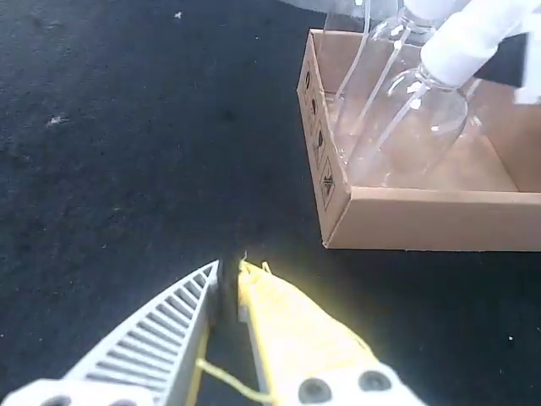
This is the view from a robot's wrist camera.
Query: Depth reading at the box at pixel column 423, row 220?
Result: approx. 208 mm
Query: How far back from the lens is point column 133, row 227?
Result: approx. 216 mm
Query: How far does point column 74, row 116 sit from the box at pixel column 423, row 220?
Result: approx. 230 mm
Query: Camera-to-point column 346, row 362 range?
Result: approx. 84 mm
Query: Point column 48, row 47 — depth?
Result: approx. 302 mm
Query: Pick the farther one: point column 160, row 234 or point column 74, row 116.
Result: point column 74, row 116
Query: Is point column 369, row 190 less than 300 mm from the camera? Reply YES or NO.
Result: YES
